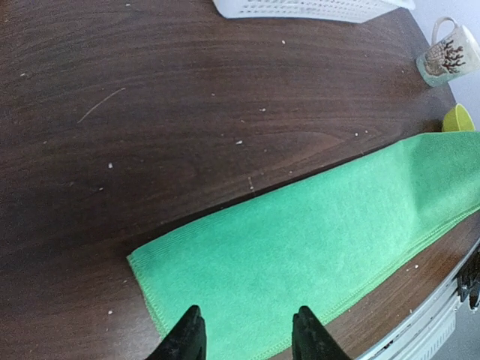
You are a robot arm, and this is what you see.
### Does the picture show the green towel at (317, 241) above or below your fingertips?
In the picture, the green towel at (317, 241) is above the fingertips.

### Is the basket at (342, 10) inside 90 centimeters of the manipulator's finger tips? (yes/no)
Yes.

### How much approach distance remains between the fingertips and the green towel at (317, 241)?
Close to 13.7 centimeters.

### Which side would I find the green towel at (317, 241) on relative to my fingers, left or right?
For the green towel at (317, 241), it's right.

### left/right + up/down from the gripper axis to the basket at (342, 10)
The sideways and vertical offset from the gripper's axis to the basket at (342, 10) is 13.6 centimeters to the right and 20.2 centimeters up.

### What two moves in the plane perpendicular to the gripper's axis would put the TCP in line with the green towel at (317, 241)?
Move 6.9 centimeters to the right and 6.4 centimeters down.

